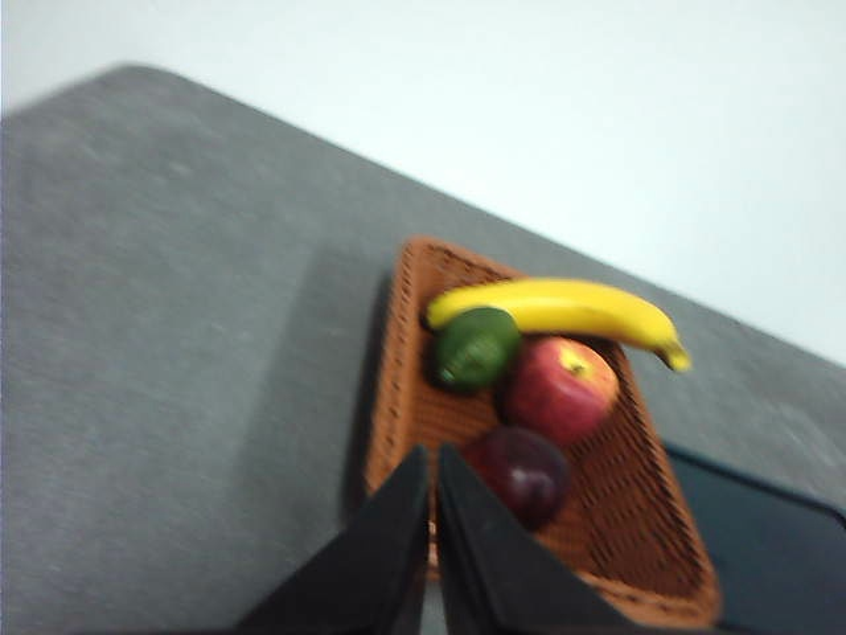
Input: If you covered the right half of this photo with your hand, would most of the apple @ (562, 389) still be visible?
Output: no
Input: Suppose the apple was the goal and the gripper had been traveling to the right as the camera sees it. Has it overshot or stopped short?
Output: stopped short
